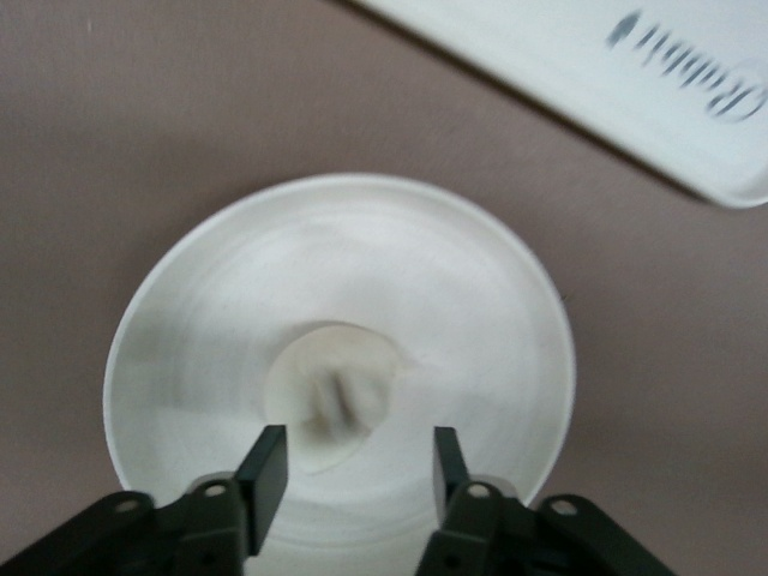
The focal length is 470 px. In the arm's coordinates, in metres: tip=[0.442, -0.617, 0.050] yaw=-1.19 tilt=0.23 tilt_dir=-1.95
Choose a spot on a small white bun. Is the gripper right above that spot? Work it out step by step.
Small white bun: at (330, 389)
Going straight down, the gripper lands at: (347, 406)
Error right in the image ≈ -0.007 m
Error up in the image ≈ 0.009 m
Image right, in the arm's axes = (cos(yaw), sin(yaw)) = (cos(-1.19), sin(-1.19)) = (0.372, -0.928)
Image up, in the arm's axes = (-sin(yaw), cos(yaw)) = (0.928, 0.372)
Move = error right * image right + error up * image up = -0.007 * (0.372, -0.928) + 0.009 * (0.928, 0.372) = (0.006, 0.010) m
New position = tip + move = (0.442, -0.617) + (0.006, 0.010) = (0.448, -0.607) m
Distance to move = sqrt(0.006^2 + 0.010^2) = 0.012 m
Lined up (within 0.02 m)? 0.012 < 0.02, so yes
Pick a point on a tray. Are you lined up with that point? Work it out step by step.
Tray: at (600, 61)
Going straight down, the gripper lands at: (347, 406)
Error right in the image ≈ 0.112 m
Error up in the image ≈ 0.146 m
Image right, in the arm's axes = (cos(yaw), sin(yaw)) = (cos(-1.19), sin(-1.19)) = (0.372, -0.928)
Image up, in the arm's axes = (-sin(yaw), cos(yaw)) = (0.928, 0.372)
Move = error right * image right + error up * image up = 0.112 * (0.372, -0.928) + 0.146 * (0.928, 0.372) = (0.177, -0.050) m
New position = tip + move = (0.442, -0.617) + (0.177, -0.050) = (0.619, -0.667) m
Distance to move = sqrt(0.177^2 + (-0.050)^2) = 0.184 m
Lined up (within 0.02 m)? 0.184 >= 0.02, so no
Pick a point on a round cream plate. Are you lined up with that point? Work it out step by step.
Round cream plate: at (193, 301)
Going straight down, the gripper lands at: (347, 406)
Error right in the image ≈ -0.059 m
Error up in the image ≈ 0.054 m
Image right, in the arm's axes = (cos(yaw), sin(yaw)) = (cos(-1.19), sin(-1.19)) = (0.372, -0.928)
Image up, in the arm's axes = (-sin(yaw), cos(yaw)) = (0.928, 0.372)
Move = error right * image right + error up * image up = -0.059 * (0.372, -0.928) + 0.054 * (0.928, 0.372) = (0.028, 0.075) m
New position = tip + move = (0.442, -0.617) + (0.028, 0.075) = (0.470, -0.542) m
Distance to move = sqrt(0.028^2 + 0.075^2) = 0.080 m
Lined up (within 0.02 m)? 0.080 >= 0.02, so no
